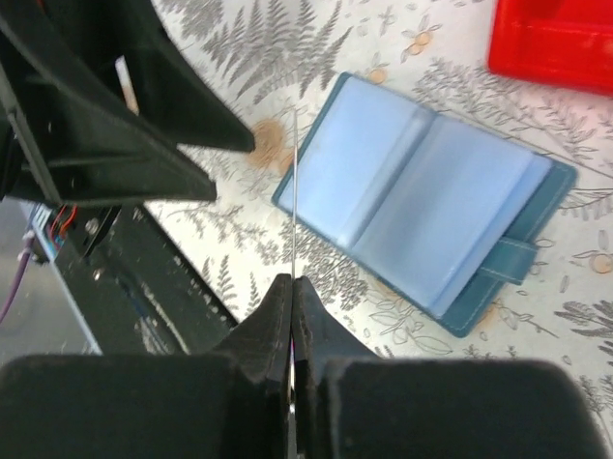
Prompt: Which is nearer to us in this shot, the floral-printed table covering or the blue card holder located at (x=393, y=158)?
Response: the floral-printed table covering

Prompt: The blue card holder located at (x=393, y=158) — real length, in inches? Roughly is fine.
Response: 6 in

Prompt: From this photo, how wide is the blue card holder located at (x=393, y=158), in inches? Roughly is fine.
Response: 4 in

